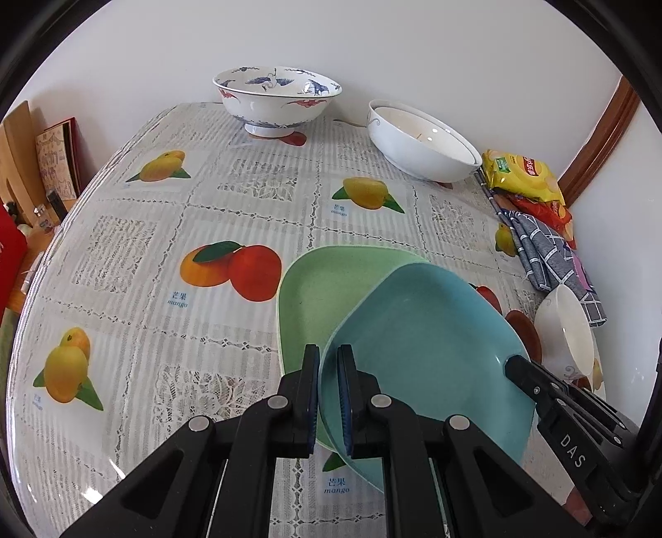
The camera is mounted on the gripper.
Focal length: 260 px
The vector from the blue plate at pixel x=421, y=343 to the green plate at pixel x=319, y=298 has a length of 0.076 m.
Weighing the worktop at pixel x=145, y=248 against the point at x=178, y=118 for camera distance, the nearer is the worktop at pixel x=145, y=248.
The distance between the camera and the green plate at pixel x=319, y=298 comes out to 0.174 m.
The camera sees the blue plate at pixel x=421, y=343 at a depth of 0.158 m.
